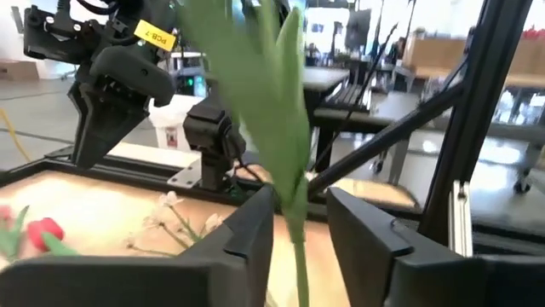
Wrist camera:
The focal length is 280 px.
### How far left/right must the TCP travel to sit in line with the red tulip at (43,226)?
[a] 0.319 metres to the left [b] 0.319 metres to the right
a

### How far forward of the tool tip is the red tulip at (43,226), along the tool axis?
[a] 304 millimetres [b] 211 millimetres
b

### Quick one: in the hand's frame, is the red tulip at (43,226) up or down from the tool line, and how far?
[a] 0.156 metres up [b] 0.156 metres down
b

